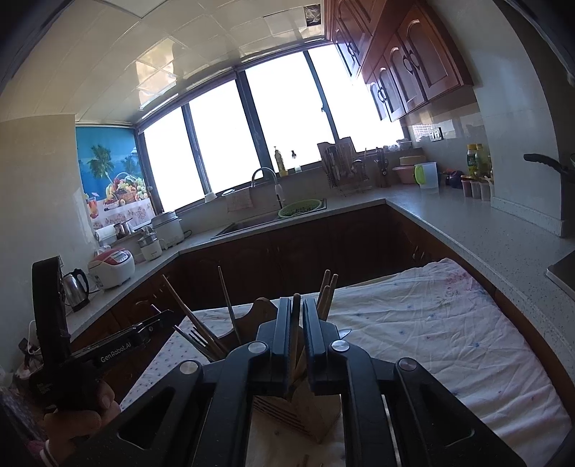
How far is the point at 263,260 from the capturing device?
1.389 m

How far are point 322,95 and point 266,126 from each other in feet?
1.951

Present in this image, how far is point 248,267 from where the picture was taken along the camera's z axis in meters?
1.421

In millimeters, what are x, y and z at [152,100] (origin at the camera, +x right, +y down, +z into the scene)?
(-1455, -1525, 1573)

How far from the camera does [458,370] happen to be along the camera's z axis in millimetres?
214

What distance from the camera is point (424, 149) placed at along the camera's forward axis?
142.8 centimetres

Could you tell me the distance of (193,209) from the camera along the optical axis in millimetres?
1964

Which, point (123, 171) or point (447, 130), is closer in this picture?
point (447, 130)

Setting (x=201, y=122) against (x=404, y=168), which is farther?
(x=201, y=122)

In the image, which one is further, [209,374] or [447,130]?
[447,130]

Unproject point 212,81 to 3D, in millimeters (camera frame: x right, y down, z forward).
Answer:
(-785, -1619, 1621)

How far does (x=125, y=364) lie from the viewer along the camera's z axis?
0.784 m

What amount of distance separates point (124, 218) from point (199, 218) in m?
0.782

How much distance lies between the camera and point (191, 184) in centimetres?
205.5

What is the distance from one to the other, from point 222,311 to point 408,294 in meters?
0.482

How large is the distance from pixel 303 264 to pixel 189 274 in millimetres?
853

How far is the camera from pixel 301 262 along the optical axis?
1360 millimetres

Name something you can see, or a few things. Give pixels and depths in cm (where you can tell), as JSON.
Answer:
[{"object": "holder", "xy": [298, 406], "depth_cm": 16.3}, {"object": "wooden chopstick", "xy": [295, 323]}, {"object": "fork", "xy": [197, 341]}, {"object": "rice cooker", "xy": [111, 266], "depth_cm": 94.3}]
